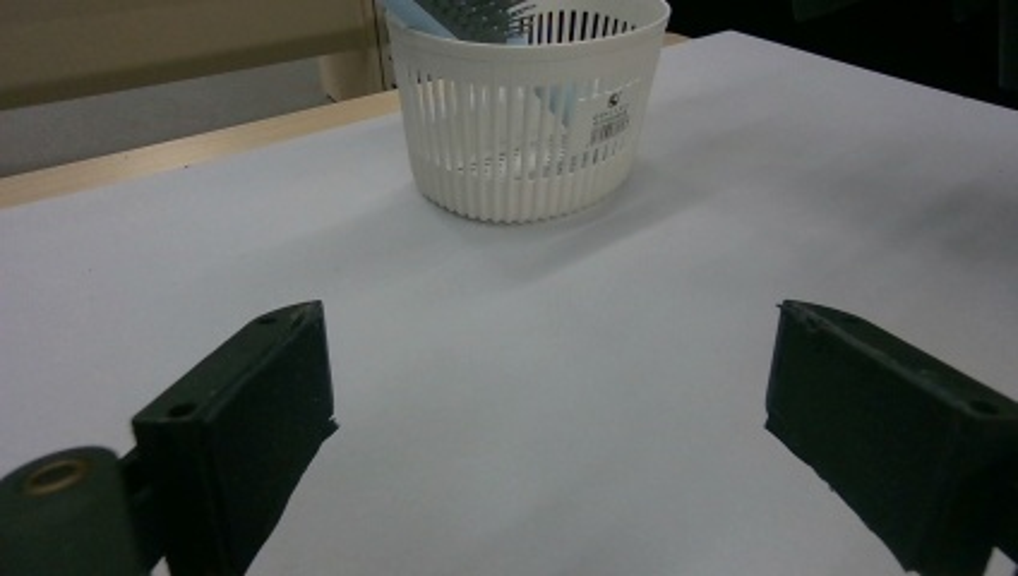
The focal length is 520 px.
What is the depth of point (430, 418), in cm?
20.8
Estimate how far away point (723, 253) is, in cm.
29.5
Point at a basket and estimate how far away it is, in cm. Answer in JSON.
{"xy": [522, 111], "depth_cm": 25.9}
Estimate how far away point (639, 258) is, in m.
0.290
